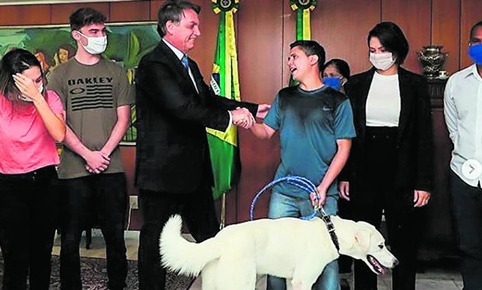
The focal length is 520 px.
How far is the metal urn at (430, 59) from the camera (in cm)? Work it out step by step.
Endpoints: (432, 44), (432, 78)
Actual span ≈ 23.4 cm
Span in pixels = 78 - 44 = 34 px
Distance from the camera = focal length * actual span / span in pixels = 520 * 23.4 / 34 = 357.9 cm
